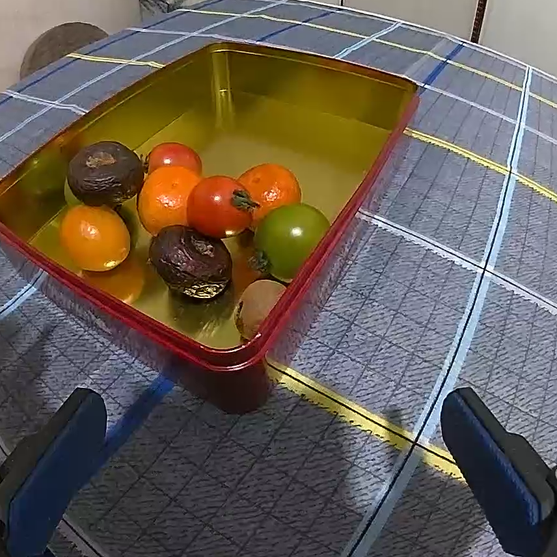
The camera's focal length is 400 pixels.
Is the red tomato @ column 219, row 207 more than 64 mm wide, edge to edge? Answer in JSON. Answer: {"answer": false}
